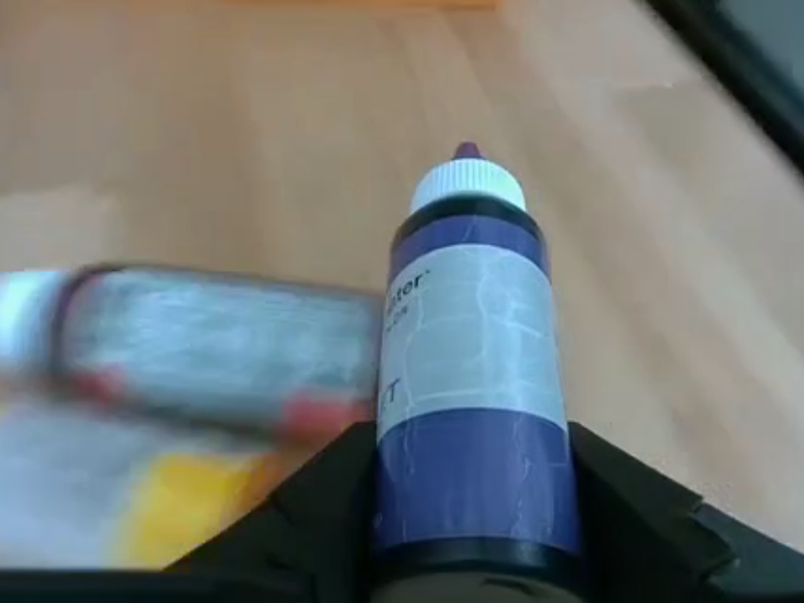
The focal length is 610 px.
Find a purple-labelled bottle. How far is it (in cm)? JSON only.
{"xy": [479, 586], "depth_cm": 7.7}
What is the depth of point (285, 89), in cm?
24.2
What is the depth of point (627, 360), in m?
0.174
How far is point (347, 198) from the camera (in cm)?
20.8
